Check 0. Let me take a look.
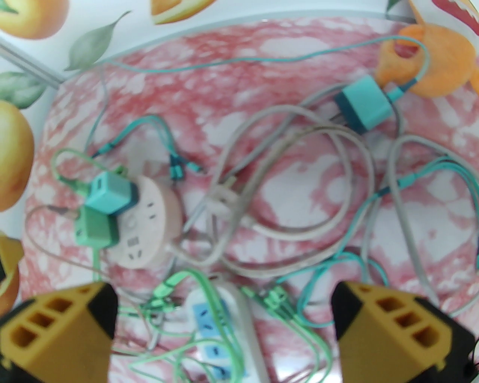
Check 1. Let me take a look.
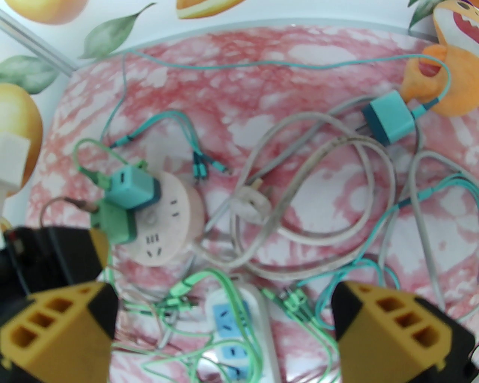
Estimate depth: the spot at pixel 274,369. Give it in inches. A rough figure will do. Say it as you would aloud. seven inches
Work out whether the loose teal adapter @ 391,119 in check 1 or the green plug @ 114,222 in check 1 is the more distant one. the green plug
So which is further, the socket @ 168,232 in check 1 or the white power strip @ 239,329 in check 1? the socket
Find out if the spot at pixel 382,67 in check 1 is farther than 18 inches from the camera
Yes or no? no
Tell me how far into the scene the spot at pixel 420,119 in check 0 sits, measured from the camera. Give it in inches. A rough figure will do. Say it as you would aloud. seven inches
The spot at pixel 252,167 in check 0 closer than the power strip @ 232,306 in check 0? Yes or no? no
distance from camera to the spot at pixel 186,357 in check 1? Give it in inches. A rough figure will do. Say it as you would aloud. nine inches
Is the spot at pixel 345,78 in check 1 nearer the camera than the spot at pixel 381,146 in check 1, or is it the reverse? the spot at pixel 381,146 in check 1
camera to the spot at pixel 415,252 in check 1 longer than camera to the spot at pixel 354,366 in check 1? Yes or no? yes
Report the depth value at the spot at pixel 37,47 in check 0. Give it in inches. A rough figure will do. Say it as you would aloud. fifteen inches
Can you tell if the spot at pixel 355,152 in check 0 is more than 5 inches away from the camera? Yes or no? yes
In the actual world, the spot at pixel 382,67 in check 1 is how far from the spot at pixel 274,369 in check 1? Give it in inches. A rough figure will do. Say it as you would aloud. thirteen inches
